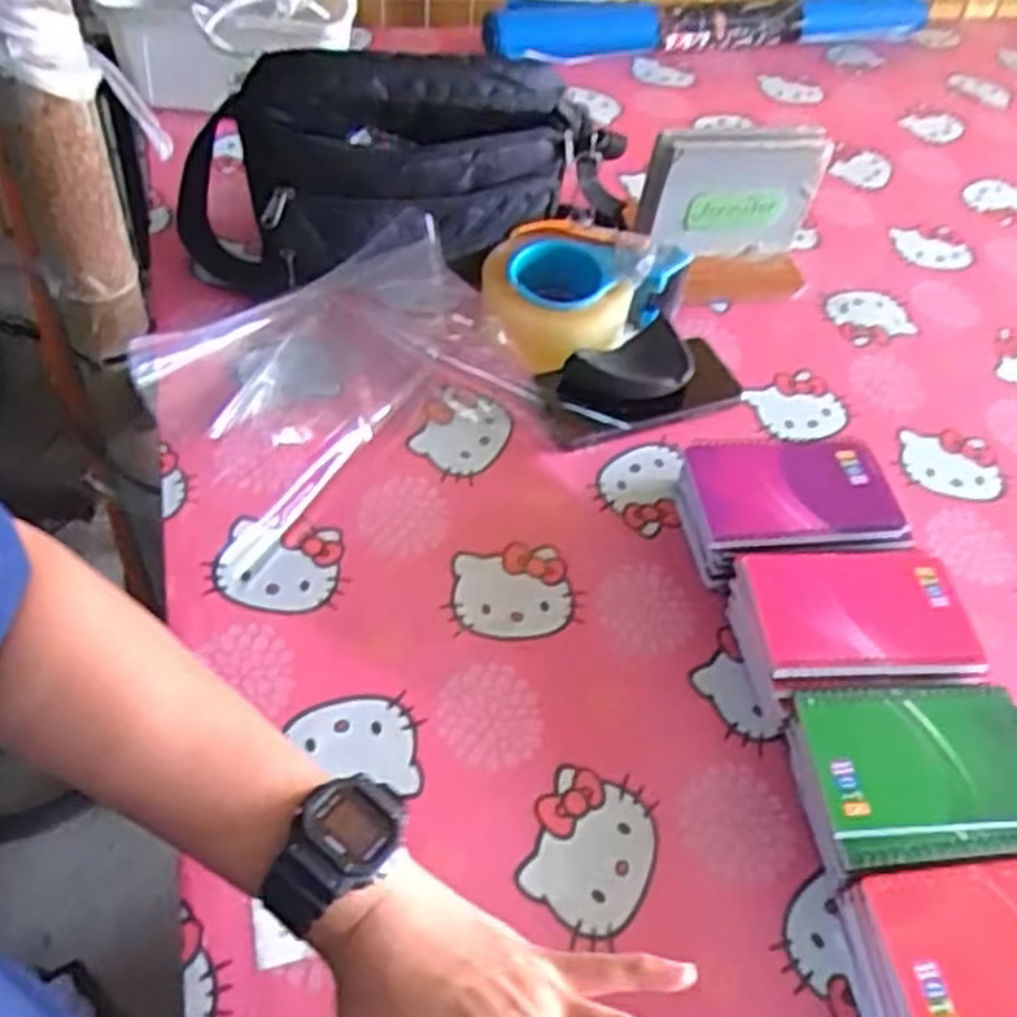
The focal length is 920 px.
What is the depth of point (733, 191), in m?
0.801
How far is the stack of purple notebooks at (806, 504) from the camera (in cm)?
64.2
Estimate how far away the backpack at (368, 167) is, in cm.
74.5
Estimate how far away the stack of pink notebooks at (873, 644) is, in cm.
58.1
